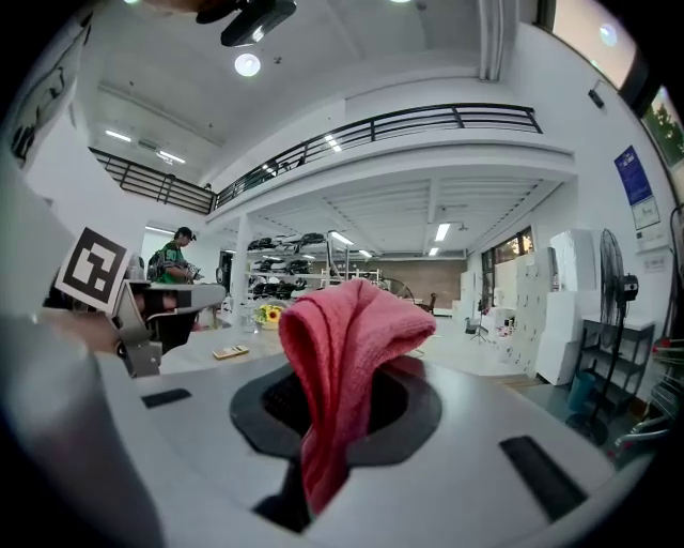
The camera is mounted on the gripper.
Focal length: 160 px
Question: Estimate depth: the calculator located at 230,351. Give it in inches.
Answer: Somewhere near 23.1 inches.

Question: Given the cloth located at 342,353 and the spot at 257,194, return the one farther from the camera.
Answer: The spot at 257,194, by depth.

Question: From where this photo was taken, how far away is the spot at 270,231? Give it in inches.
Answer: Somewhere near 164.4 inches.

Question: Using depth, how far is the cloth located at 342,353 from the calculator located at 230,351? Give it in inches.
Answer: It comes to 30.9 inches.

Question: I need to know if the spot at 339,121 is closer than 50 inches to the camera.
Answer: No

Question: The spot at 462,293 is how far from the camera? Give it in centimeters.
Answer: 470.6 centimeters or so.

